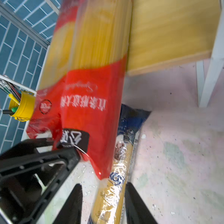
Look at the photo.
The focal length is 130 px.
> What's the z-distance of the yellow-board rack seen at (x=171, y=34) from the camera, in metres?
Somewhere near 0.155 m.
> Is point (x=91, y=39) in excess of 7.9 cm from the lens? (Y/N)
Y.
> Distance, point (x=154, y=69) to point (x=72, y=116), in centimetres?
approx 11.0 cm
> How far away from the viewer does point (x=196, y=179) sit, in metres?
I'd estimate 0.233 m.
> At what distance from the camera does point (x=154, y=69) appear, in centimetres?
Depth: 16.0 cm.
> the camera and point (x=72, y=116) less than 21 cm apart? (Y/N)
Y.
